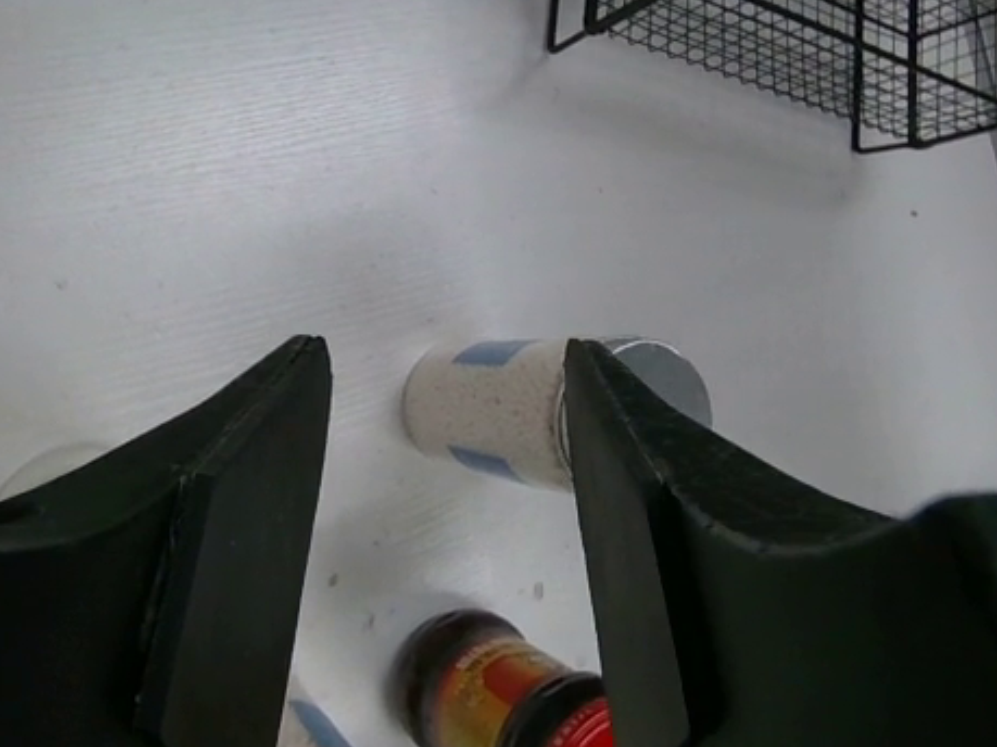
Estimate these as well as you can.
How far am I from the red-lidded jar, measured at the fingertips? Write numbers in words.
twenty-three centimetres

